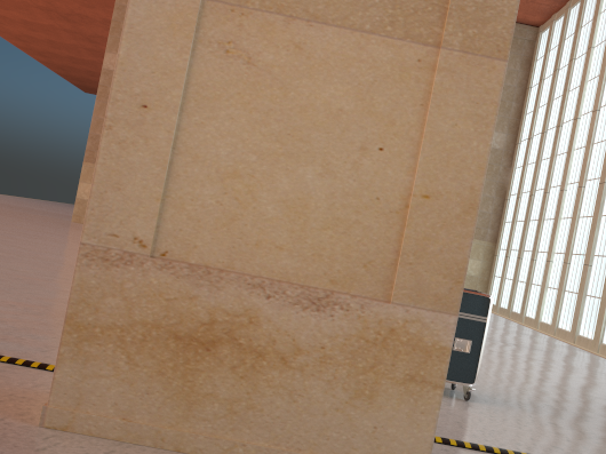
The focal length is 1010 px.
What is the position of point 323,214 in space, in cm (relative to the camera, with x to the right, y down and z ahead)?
(16, -10, 801)

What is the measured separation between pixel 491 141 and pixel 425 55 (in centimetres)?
86

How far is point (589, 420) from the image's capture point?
47.9ft

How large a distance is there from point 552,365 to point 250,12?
17288mm

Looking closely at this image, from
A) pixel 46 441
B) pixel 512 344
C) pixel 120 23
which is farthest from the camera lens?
pixel 120 23

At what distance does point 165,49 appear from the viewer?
800 cm

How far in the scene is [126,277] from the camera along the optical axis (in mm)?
7982

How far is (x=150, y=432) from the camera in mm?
7942

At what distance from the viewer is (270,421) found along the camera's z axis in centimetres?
797

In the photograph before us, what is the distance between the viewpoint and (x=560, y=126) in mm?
51260

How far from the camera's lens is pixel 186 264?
7.98 metres

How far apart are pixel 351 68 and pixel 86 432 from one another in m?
3.52

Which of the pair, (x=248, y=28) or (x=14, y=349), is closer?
(x=248, y=28)

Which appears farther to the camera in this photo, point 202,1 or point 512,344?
point 512,344

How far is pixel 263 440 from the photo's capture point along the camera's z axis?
314 inches

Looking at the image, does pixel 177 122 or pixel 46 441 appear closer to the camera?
pixel 46 441

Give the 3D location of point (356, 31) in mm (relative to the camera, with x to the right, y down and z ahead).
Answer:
(423, -1551, 8029)

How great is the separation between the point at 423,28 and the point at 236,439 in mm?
3576

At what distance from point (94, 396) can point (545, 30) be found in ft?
185

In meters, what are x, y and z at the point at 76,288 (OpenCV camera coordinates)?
(-1.76, 0.48, 7.97)

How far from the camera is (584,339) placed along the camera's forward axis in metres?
40.1

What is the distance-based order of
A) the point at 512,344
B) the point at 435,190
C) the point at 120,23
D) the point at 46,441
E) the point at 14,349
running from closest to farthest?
the point at 46,441
the point at 435,190
the point at 14,349
the point at 512,344
the point at 120,23

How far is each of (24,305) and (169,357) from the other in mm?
8151
